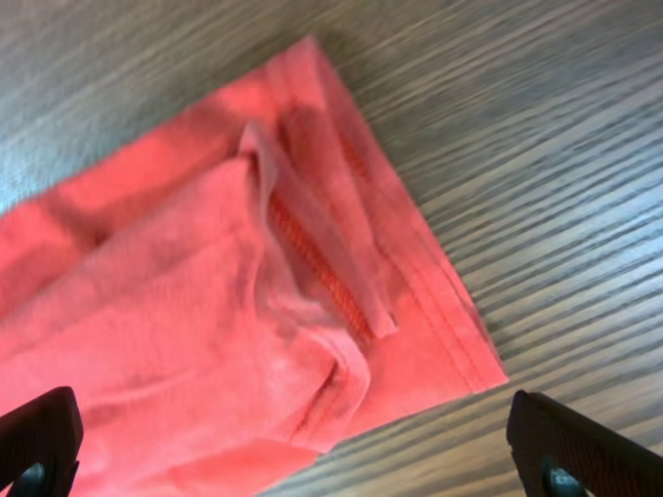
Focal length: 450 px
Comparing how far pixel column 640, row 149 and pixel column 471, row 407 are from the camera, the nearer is pixel column 640, row 149.
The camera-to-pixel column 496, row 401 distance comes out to 0.192 m.
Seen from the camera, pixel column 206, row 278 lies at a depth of 0.157 m.
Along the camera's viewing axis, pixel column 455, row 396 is 0.182 m out.
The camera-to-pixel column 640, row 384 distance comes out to 0.188 m.
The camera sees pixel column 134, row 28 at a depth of 0.145 m.
